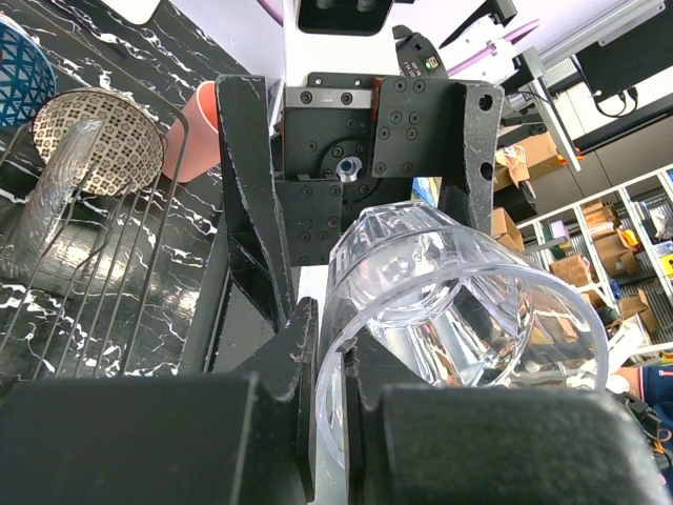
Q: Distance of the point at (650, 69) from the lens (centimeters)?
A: About 84.8 cm
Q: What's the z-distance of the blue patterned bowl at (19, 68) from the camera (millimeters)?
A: About 373 mm
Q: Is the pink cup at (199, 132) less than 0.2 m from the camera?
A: No
